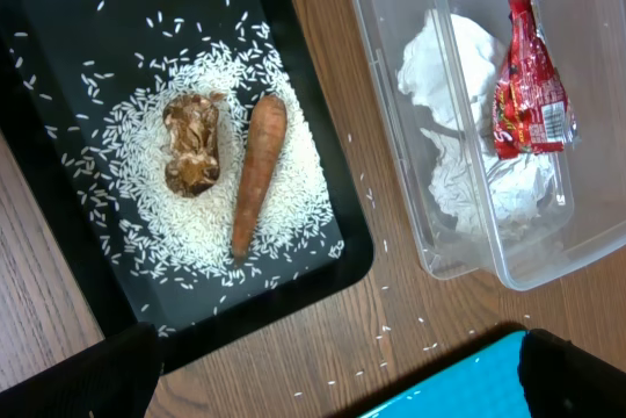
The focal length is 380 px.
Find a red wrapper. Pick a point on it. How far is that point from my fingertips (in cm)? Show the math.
Where the fingertips would meet: pixel (338, 343), depth ~ 9.5 cm
Red wrapper: pixel (530, 105), depth ~ 33.2 cm
Ahead = object depth - fingertip depth = 33.2 - 9.5 = 23.7 cm
Right of the fingertips ~ 16.8 cm
Down from the fingertips ~ -12.7 cm
Total distance = sqrt(ahead**2 + right**2 + down**2) = sqrt(23.7**2 + 16.8**2 + (-12.7)**2) = 31.7 cm
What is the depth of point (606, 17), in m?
0.306
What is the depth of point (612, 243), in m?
0.286
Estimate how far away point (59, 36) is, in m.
0.242
